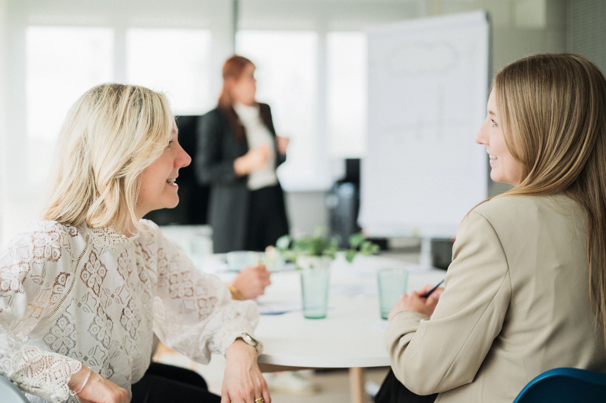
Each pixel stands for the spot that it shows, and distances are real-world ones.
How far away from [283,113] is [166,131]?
4.68 metres

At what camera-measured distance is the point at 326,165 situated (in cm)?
573

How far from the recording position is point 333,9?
5695mm

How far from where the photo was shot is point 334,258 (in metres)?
1.79

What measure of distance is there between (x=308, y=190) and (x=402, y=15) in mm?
2226

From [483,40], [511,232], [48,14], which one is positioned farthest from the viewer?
[48,14]

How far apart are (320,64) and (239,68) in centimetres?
295

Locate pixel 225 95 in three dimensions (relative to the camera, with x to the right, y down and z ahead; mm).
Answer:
(-434, -593, 2934)

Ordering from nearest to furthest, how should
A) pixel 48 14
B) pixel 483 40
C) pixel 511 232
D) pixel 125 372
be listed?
1. pixel 511 232
2. pixel 125 372
3. pixel 483 40
4. pixel 48 14

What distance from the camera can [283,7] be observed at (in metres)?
5.57

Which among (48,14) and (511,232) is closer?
(511,232)

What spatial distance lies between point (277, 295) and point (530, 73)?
978 millimetres

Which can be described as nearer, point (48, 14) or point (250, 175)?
point (250, 175)

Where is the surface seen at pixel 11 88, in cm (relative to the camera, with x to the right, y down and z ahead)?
(-269, -104, 485)

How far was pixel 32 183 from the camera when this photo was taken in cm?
495

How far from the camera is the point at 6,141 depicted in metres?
4.85

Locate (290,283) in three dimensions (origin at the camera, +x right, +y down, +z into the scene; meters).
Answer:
(-0.04, 0.28, 1.78)

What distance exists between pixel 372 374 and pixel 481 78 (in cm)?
175

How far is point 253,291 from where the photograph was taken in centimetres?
149

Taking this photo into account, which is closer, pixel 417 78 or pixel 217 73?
pixel 417 78

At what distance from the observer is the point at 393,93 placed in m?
2.99

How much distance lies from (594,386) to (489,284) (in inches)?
7.9

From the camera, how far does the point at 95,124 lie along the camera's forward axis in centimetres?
102
